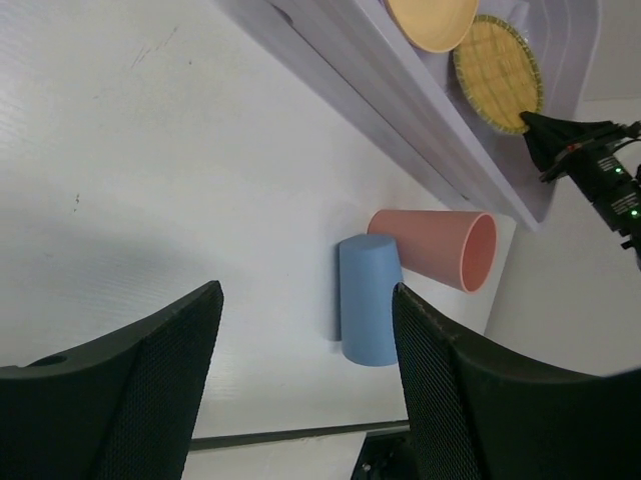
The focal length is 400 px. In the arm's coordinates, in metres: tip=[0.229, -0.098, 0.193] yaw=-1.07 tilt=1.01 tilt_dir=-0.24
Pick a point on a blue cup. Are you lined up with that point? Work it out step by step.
Blue cup: at (371, 272)
Spot straight below the gripper: (121, 229)
Gap right in the picture ≈ 0.220 m
Gap up in the picture ≈ -0.066 m
Picture right, in the arm's axes = (cos(yaw), sin(yaw)) = (cos(-1.07), sin(-1.07)) = (0.480, -0.877)
Picture up, in the arm's axes = (-sin(yaw), cos(yaw)) = (0.877, 0.480)
Move = gap right × picture right + gap up × picture up = 0.220 × (0.480, -0.877) + (-0.066) × (0.877, 0.480) = (0.048, -0.225) m
Goal = tip + move = (0.229, -0.098) + (0.048, -0.225) = (0.277, -0.323) m
Length of the move = √(0.048² + (-0.225)²) = 0.230 m
Lined up (within 0.02 m)? 0.230 ≥ 0.02, so no
